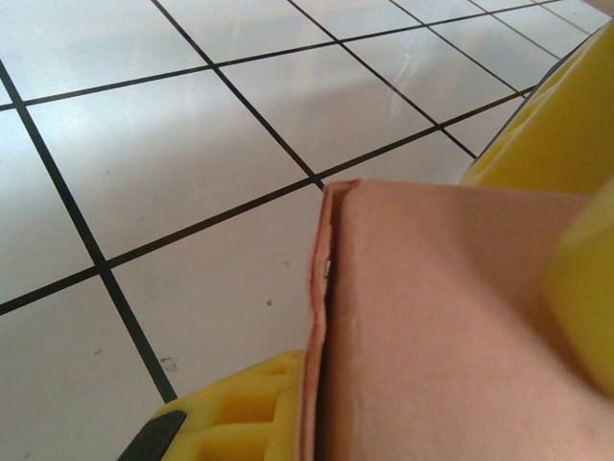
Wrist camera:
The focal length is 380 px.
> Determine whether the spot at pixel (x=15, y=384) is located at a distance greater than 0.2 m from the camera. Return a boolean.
false
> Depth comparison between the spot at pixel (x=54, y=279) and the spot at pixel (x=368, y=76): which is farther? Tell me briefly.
The spot at pixel (x=368, y=76), by depth.
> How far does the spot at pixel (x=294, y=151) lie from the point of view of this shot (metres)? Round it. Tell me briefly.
Maybe 0.19 m.
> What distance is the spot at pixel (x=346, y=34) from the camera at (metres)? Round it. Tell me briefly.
0.28 m from the camera.
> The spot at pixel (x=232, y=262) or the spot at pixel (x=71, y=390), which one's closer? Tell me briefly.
Closer: the spot at pixel (x=71, y=390)
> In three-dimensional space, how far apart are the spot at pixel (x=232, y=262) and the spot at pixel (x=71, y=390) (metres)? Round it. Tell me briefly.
Around 0.07 m.
